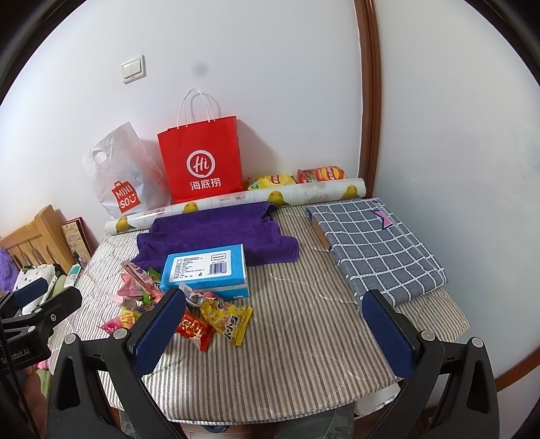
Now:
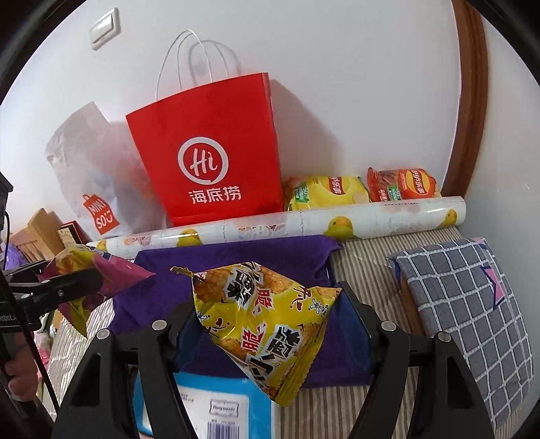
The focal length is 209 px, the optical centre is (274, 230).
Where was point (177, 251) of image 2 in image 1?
[181, 216]
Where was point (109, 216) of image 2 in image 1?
[133, 198]
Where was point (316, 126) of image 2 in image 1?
[263, 145]
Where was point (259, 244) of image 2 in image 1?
[231, 208]
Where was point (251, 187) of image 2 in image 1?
[226, 179]
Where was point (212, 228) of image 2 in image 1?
[204, 200]
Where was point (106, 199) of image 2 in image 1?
[134, 185]
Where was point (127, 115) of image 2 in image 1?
[158, 134]
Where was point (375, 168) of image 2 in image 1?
[302, 169]
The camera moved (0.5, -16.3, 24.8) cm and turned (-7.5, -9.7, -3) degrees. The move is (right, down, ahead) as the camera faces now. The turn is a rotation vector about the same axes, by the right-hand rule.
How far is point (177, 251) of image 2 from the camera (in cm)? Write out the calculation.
In image 1: (181, 216)
Lens distortion: too large to triangulate
Depth by eye ≈ 33.3 cm
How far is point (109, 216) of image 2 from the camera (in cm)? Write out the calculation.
In image 1: (133, 198)
Lens distortion: too large to triangulate
Depth by eye ≈ 32.9 cm
